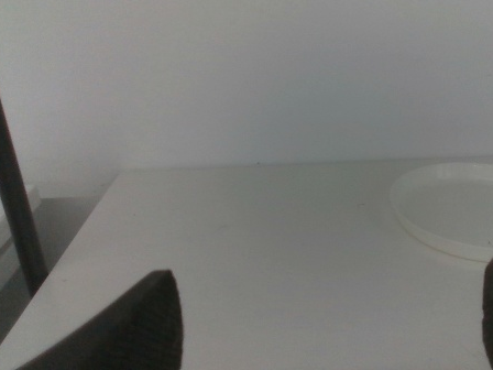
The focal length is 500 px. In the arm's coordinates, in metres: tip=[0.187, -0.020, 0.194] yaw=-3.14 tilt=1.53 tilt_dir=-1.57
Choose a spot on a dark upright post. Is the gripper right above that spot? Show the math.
Dark upright post: pixel (1, 162)
Going straight down, the gripper lands: below the image
Gap right in the image ≈ -0.260 m
Gap up in the image ≈ 0.276 m
Image right, in the arm's axes = (cos(yaw), sin(yaw)) = (cos(-3.14), sin(-3.14)) = (-1.000, -0.002)
Image up, in the arm's axes = (-sin(yaw), cos(yaw)) = (0.002, -1.000)
Move = gap right · image right + gap up · image up = -0.260 · (-1.000, -0.002) + 0.276 · (0.002, -1.000) = (0.261, -0.275) m
Goal = tip + move = (0.187, -0.020) + (0.261, -0.275) = (0.448, -0.295) m
Distance to move = √(0.261² + (-0.275)²) = 0.379 m
Lined up (within 0.02 m)? 0.379 ≥ 0.02, so no
